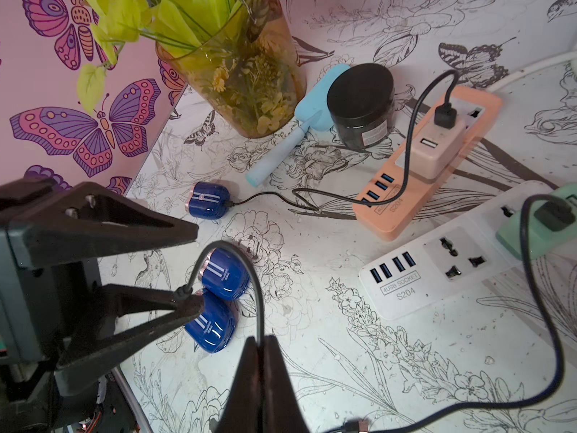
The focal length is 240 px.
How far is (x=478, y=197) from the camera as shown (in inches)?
10.11

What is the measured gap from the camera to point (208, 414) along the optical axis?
0.290 m

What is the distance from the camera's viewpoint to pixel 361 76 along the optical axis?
0.920ft

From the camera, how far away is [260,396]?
7.1cm

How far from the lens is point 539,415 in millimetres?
201

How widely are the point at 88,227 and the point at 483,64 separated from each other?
398 millimetres

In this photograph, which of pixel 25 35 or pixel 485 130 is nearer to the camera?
pixel 485 130

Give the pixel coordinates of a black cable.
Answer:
[258,292]

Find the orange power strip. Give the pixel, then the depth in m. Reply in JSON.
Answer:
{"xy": [405, 208], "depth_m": 0.248}

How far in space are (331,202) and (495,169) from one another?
15.7 centimetres

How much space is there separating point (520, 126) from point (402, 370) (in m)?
0.244

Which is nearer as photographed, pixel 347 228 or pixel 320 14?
pixel 347 228

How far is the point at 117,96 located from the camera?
1.678ft

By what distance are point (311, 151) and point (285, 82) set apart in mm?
100

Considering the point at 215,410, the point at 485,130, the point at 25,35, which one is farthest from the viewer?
the point at 25,35

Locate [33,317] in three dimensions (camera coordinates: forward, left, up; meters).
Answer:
(0.102, 0.121, -0.045)

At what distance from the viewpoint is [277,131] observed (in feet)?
1.276

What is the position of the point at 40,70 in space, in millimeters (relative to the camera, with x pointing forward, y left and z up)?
(401, 468, 257)

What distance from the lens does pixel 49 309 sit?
112 mm
